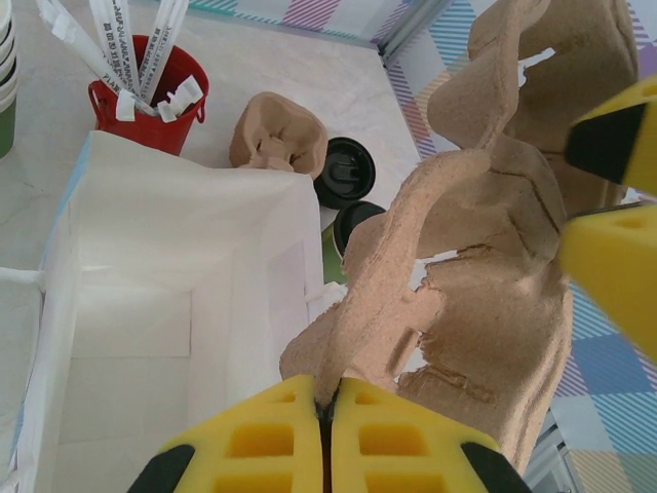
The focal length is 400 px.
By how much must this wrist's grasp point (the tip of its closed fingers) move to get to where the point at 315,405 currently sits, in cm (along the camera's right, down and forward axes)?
(-0.2, -0.6, -1.7)

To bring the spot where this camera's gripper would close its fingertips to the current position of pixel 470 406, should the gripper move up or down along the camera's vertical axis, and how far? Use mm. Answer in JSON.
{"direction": "down", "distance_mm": 19}

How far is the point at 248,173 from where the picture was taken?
208 millimetres

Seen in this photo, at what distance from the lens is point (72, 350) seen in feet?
1.198

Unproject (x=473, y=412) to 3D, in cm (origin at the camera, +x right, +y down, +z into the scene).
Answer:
(5.1, 5.6, 13.6)

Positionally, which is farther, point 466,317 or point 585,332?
point 585,332

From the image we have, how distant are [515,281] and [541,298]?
0.011 metres

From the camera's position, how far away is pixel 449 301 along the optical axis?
151mm

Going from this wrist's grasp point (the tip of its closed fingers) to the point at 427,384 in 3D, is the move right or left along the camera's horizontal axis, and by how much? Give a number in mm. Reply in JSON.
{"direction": "right", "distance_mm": 38}

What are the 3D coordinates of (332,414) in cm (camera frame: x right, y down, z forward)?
(0.2, 3.0, 7.2)

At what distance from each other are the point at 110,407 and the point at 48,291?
0.878ft

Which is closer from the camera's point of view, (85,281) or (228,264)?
(228,264)

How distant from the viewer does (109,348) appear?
381mm

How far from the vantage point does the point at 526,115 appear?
0.485 feet

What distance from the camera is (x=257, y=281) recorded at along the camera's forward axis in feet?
0.886

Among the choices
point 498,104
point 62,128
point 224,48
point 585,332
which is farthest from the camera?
point 585,332

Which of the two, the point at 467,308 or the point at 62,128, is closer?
the point at 467,308

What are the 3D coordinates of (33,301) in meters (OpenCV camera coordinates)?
(-0.263, 0.049, 0.363)

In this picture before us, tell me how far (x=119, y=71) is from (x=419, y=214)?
1.264 ft

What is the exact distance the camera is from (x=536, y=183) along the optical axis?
11.4cm

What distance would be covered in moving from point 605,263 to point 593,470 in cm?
76.1

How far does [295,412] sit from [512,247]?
0.090m

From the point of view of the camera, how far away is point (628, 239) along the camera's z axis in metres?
0.082

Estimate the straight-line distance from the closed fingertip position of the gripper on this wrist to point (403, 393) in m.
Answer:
0.068

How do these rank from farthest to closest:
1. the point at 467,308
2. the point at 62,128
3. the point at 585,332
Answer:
the point at 585,332
the point at 62,128
the point at 467,308

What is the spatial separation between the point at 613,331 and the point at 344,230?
46.3cm

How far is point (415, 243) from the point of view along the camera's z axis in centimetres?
9.1
